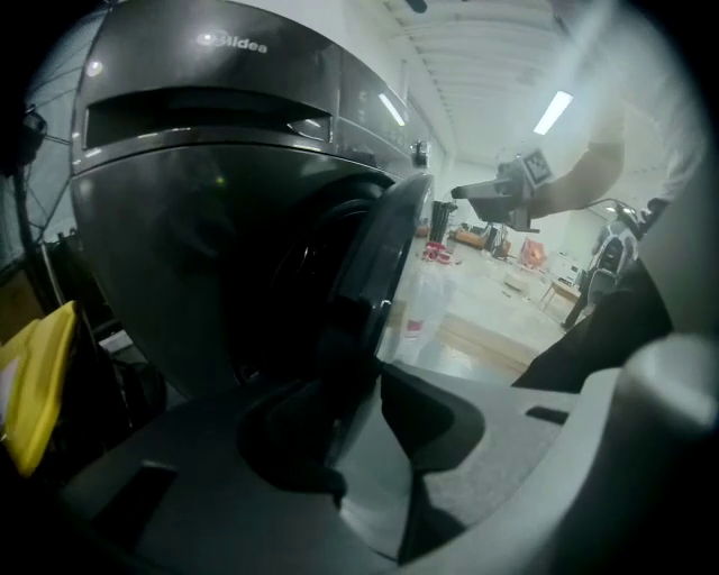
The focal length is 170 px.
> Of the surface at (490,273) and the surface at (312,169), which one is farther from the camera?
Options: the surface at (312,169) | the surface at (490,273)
the surface at (490,273)
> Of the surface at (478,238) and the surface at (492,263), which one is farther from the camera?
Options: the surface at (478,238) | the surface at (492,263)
the surface at (478,238)
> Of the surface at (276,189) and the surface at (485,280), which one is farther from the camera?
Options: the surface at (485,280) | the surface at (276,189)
the surface at (485,280)
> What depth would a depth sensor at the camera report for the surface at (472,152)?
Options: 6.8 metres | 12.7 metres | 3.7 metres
3.7 metres
